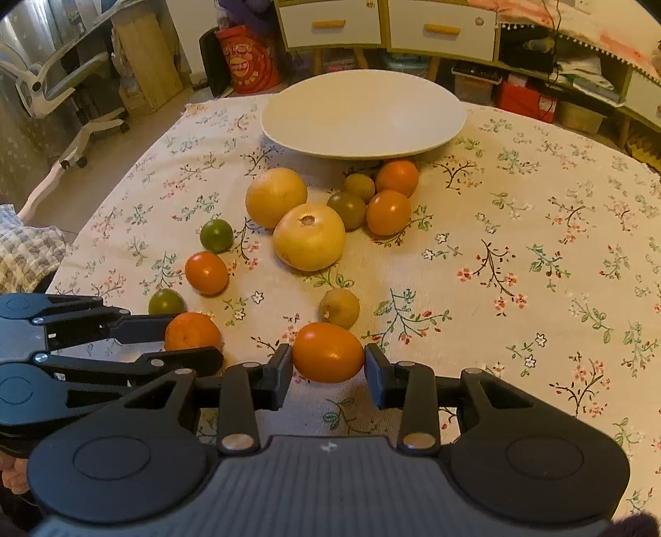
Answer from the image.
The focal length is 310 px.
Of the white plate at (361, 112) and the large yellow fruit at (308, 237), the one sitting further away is the white plate.
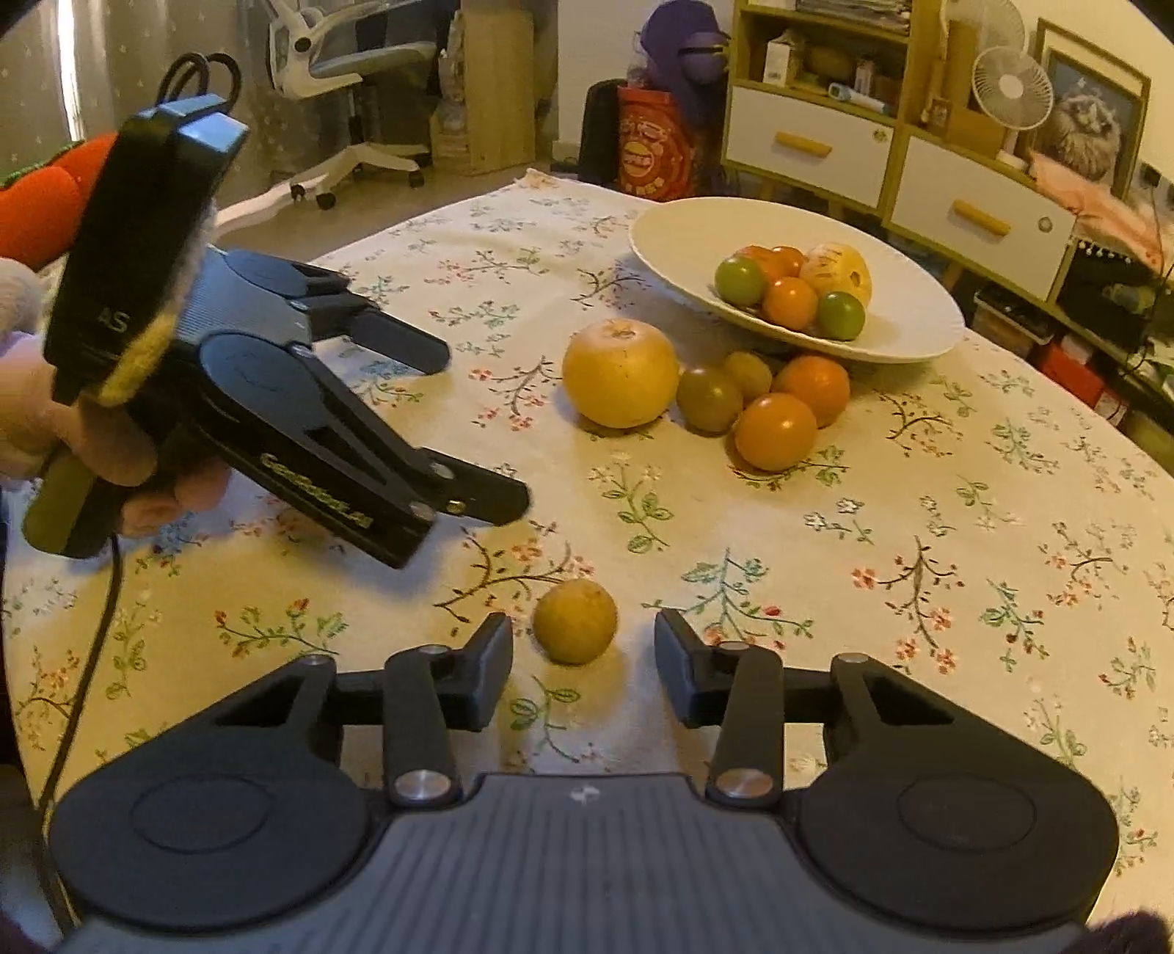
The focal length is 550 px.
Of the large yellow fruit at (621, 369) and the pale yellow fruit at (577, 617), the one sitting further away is the large yellow fruit.
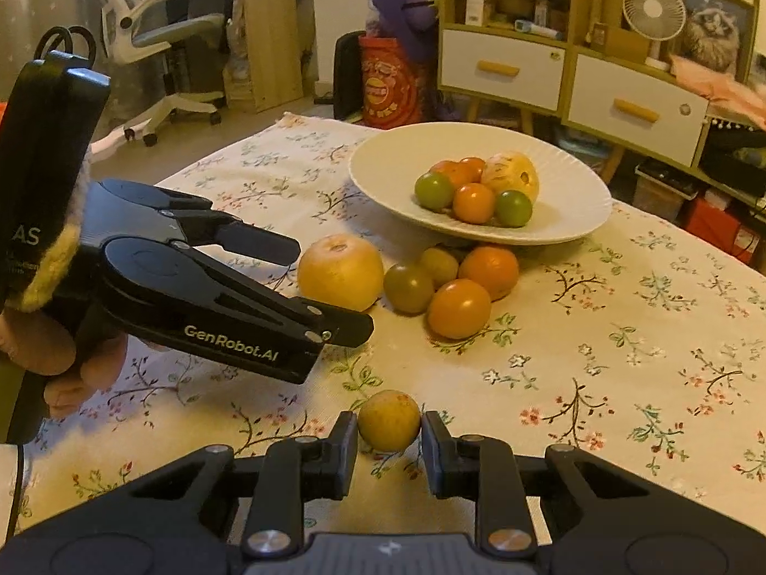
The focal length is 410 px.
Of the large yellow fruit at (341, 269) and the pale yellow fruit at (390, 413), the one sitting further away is the large yellow fruit.
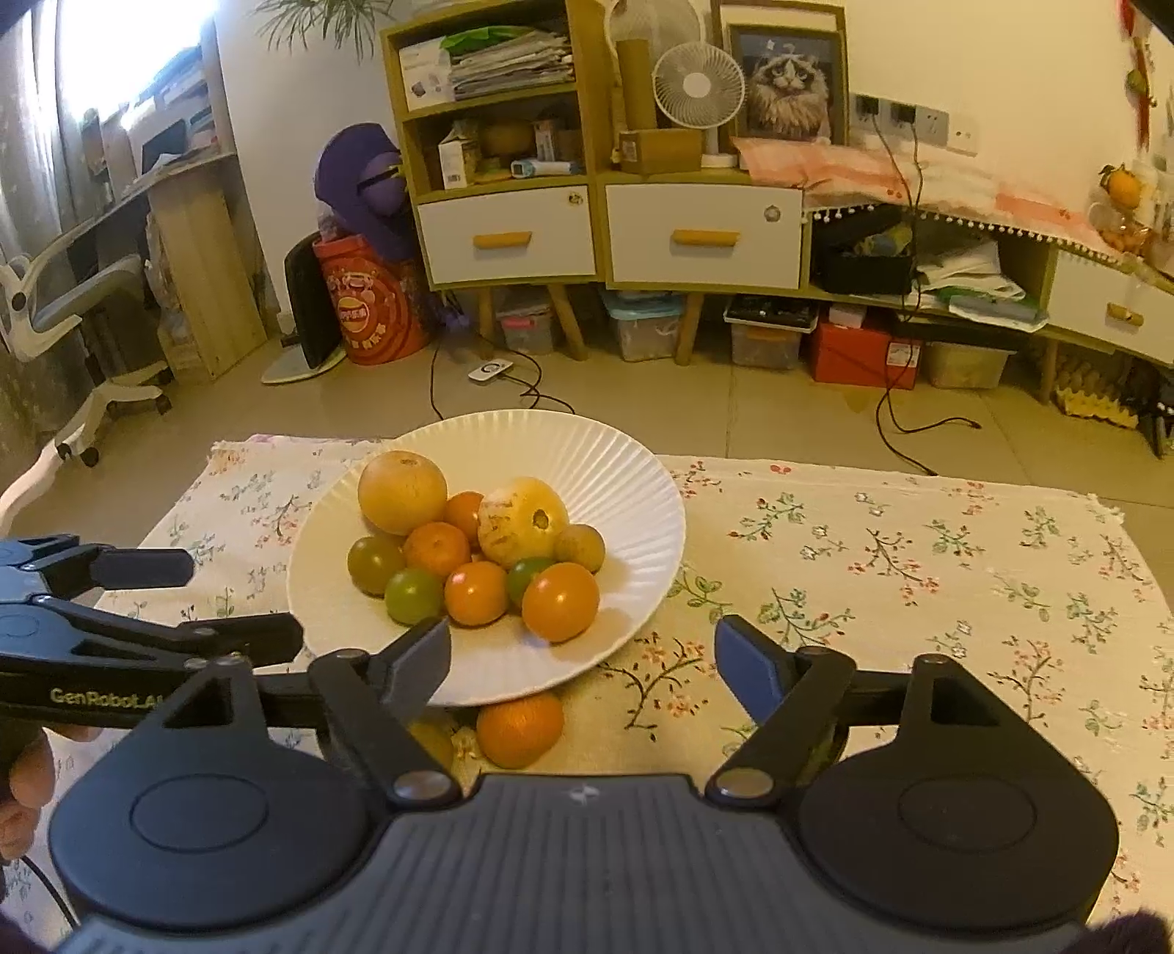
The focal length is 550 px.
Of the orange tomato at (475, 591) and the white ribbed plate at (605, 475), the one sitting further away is the white ribbed plate.
